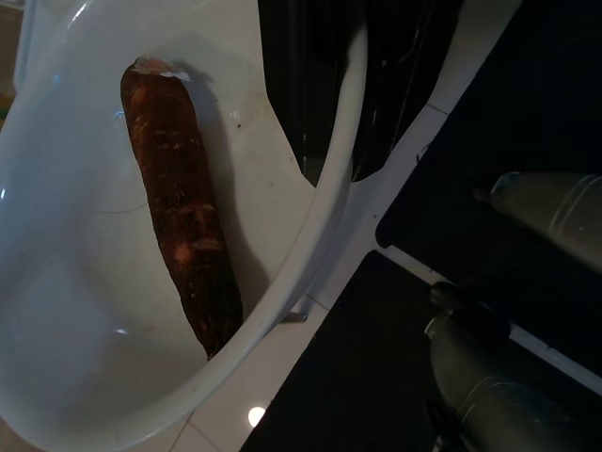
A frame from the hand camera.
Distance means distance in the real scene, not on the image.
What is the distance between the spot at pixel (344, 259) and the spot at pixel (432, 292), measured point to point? approximately 9.1 inches
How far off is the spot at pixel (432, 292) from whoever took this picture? approximately 36.1 inches
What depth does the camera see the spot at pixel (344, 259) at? approximately 38.6 inches
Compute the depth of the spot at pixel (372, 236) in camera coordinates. approximately 37.7 inches
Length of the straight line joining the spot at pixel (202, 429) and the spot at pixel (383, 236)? approximately 30.9 inches
